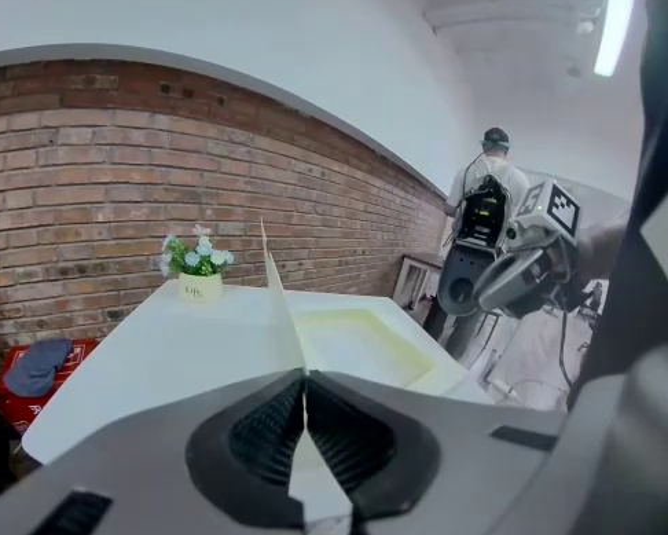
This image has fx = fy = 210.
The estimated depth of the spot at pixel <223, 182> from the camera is 0.66 meters.
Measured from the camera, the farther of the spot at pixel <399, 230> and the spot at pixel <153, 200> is the spot at pixel <399, 230>.
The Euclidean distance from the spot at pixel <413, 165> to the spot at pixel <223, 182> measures 1.26 meters.
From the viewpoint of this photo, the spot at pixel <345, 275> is 1.40 meters away.
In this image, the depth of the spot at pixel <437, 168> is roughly 1.73 meters.
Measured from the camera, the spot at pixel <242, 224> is 0.77 meters away.
